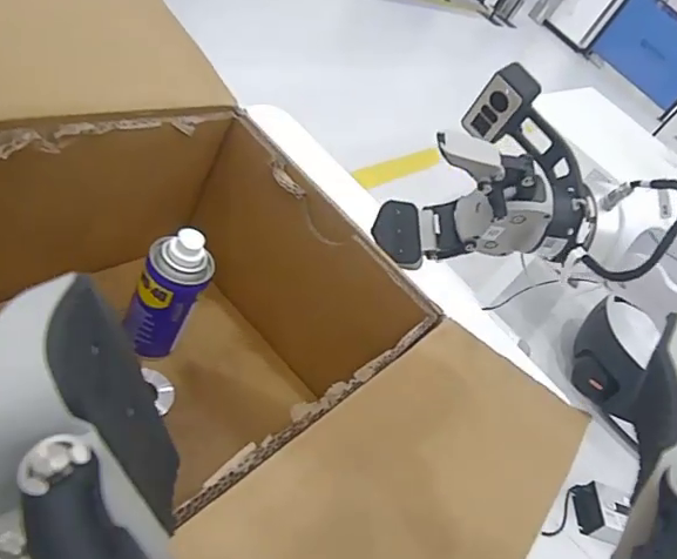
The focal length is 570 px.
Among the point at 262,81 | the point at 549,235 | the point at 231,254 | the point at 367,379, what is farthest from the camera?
the point at 262,81

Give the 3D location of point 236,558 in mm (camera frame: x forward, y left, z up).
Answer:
(218, 40, -109)

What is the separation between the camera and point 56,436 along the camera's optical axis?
0.254 ft

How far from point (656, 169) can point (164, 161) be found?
173.6cm

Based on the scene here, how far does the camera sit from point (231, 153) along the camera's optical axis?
0.460 metres

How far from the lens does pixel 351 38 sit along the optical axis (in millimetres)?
3281

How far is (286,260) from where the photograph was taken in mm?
463

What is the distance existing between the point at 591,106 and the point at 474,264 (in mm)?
702

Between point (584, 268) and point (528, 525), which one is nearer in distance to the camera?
point (528, 525)

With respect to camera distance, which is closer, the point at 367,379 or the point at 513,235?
the point at 367,379

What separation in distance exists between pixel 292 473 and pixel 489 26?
598.4cm

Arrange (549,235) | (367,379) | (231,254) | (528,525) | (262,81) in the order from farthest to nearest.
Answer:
(262,81), (231,254), (549,235), (367,379), (528,525)

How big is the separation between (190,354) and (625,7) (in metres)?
8.381

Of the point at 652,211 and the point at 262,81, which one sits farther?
the point at 262,81

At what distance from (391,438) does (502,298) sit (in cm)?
186.1

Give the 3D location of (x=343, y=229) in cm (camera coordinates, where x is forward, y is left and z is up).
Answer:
(41.9, -0.4, 3.7)

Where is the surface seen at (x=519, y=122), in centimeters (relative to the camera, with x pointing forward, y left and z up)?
(44.9, -14.7, 12.8)

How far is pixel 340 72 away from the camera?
9.403 feet

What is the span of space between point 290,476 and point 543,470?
16.2 cm

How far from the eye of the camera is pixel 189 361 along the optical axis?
0.468 metres

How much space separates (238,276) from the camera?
1.669 feet

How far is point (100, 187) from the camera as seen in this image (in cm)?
40.7

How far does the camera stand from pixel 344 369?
1.551ft
